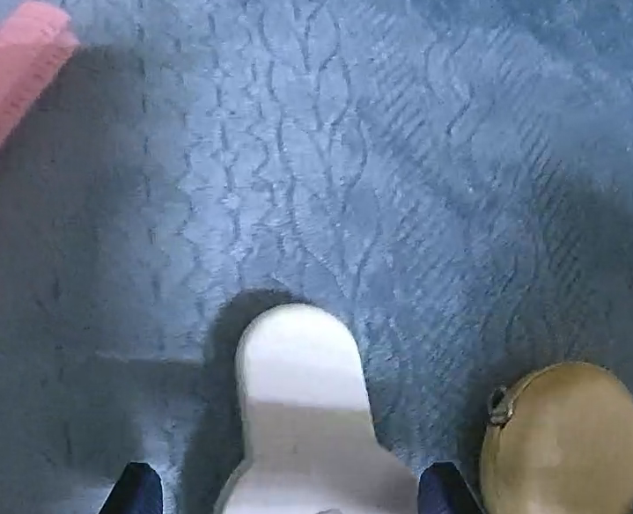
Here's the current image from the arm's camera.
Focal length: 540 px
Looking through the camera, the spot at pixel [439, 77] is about 16.5 centimetres away.
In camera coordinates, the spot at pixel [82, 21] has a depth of 15.5 centimetres.
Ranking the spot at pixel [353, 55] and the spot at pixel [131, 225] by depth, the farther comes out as the spot at pixel [353, 55].
